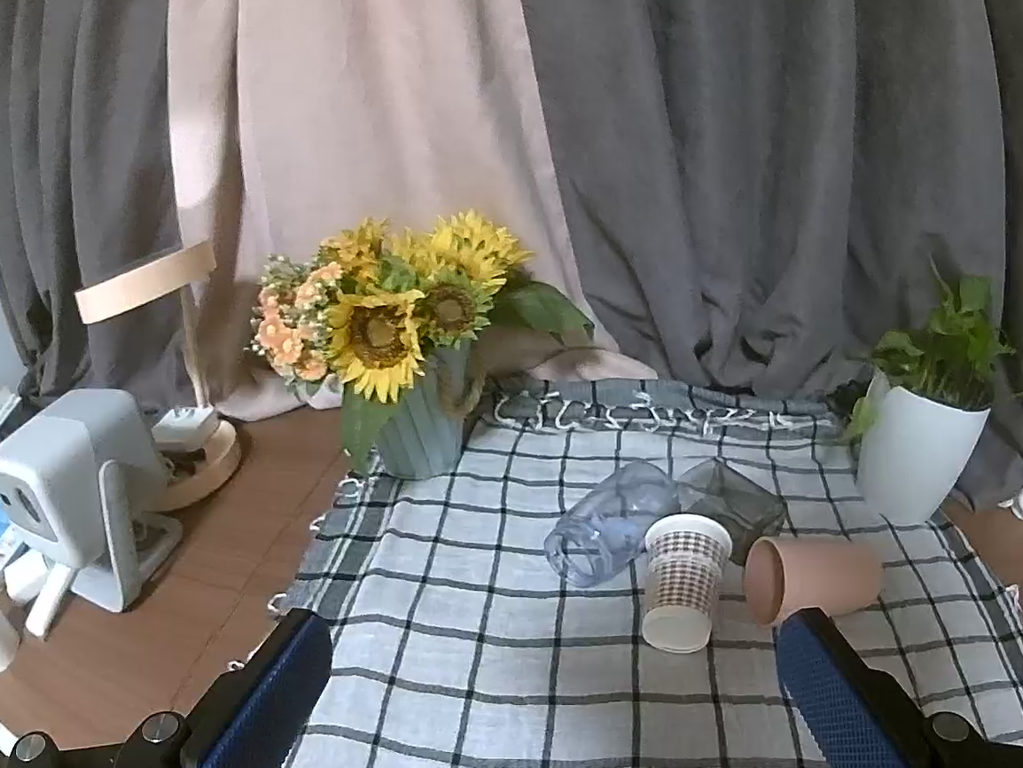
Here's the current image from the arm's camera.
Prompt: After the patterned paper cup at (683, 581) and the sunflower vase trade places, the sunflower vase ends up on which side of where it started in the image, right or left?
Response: right

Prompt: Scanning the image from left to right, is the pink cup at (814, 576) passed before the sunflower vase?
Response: no

